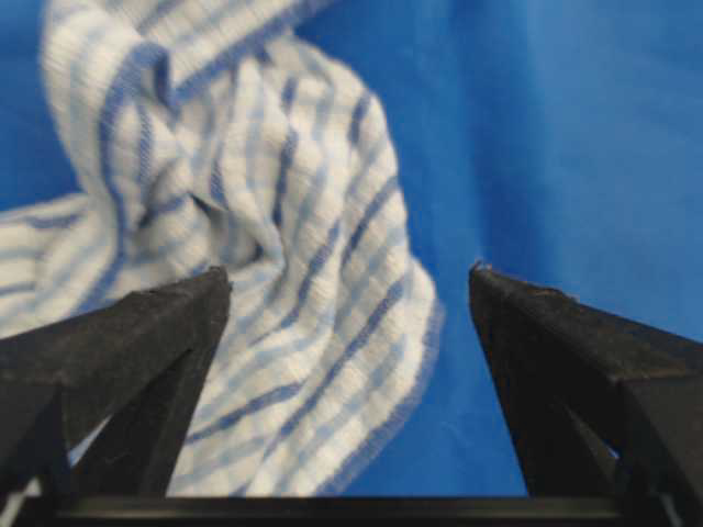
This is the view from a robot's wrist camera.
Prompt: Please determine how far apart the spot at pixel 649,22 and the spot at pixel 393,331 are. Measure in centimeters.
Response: around 17.6 cm

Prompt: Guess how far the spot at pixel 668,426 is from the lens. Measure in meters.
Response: around 0.087 m

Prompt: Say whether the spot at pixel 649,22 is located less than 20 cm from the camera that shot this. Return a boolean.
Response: false

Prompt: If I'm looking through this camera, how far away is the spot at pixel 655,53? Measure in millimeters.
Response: around 295 mm

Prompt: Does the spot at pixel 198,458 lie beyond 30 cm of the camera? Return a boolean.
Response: false

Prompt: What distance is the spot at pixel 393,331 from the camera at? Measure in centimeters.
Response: around 25.5 cm

